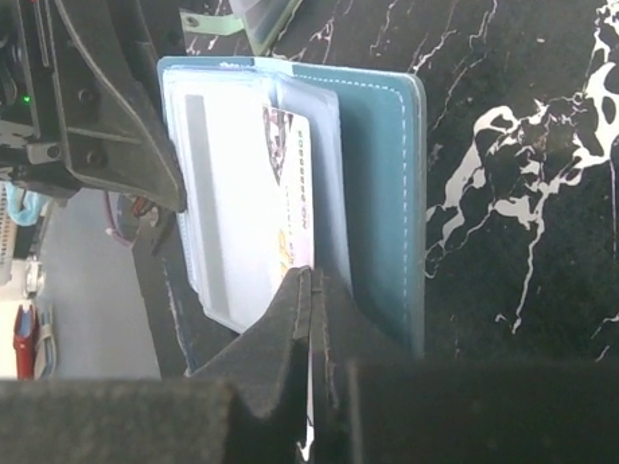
> Please estimate how far the card at (268, 198) lies from point (481, 394). [mm] No need to be exact. Return JSON.
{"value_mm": 136}
> Please estimate how far point (455, 92) lies from point (450, 215). [mm] No need to be exact. Return JSON.
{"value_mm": 56}
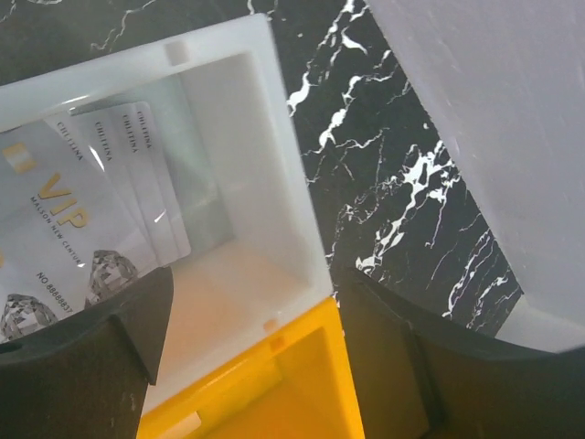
> Please estimate how far point (44, 385) lies from the white tray at (288, 183). [mm] No need to be exact. Return JSON.
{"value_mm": 112}
> Please estimate how far point (371, 154) lies from point (190, 146). [mm] No need to be exact. Return JSON.
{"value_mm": 137}
